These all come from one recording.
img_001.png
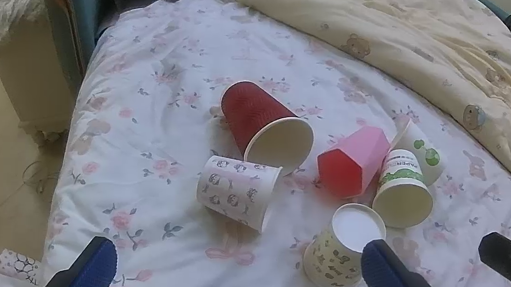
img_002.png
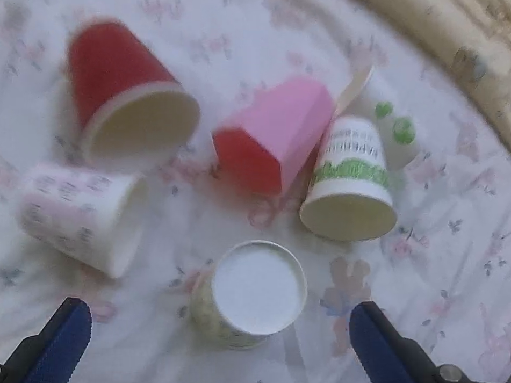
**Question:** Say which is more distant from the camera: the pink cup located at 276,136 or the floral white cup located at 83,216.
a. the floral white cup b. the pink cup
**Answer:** b

